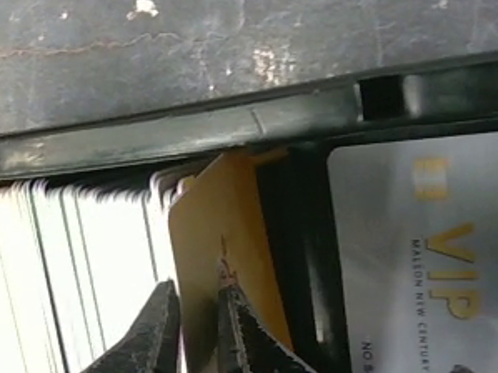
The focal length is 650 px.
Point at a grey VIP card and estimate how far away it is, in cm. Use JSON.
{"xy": [440, 217], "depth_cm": 17.7}
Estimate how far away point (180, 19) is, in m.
0.204
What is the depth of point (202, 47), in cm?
20.3
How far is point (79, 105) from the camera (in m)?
0.227
